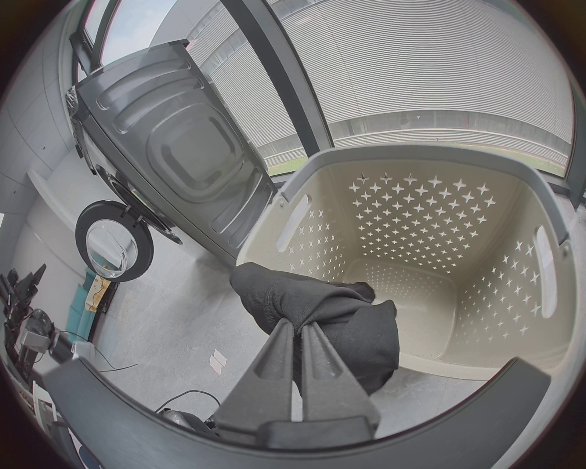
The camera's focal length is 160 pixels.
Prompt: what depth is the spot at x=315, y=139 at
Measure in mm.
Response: Around 564 mm.

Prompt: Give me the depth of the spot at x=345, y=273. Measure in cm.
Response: 45.9 cm, roughly.

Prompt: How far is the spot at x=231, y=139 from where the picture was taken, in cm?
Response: I'd estimate 46.2 cm.

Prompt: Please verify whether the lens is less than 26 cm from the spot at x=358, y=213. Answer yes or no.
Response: no

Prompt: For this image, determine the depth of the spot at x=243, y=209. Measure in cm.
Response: Maybe 52.9 cm.

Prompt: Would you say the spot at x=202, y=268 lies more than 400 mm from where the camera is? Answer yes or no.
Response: yes

